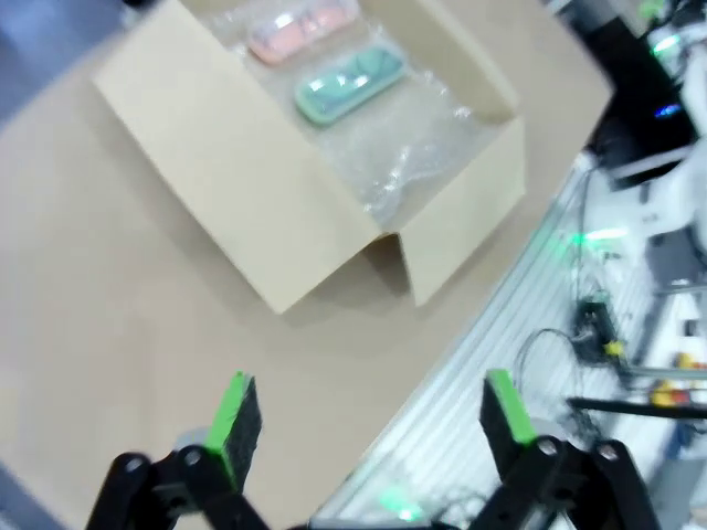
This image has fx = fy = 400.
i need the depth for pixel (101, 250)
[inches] About 14.4 inches from the camera.
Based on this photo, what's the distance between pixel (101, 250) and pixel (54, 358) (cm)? They're about 12.8 centimetres apart.
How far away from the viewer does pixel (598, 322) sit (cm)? Roughly 76.7 centimetres from the viewpoint.
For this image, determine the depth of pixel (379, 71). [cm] That's 46.2 centimetres.
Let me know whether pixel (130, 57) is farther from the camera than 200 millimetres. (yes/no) Yes
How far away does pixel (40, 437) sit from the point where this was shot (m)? The camera is 0.312 metres from pixel (40, 437).
